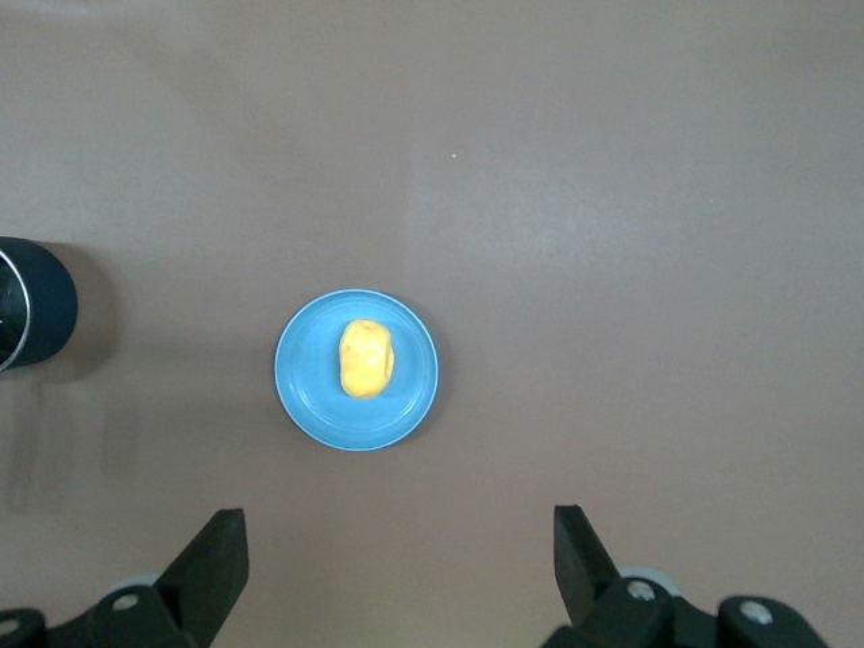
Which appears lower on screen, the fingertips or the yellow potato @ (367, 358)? the fingertips
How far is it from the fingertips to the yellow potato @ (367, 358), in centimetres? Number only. 44.4
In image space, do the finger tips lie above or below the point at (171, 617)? above
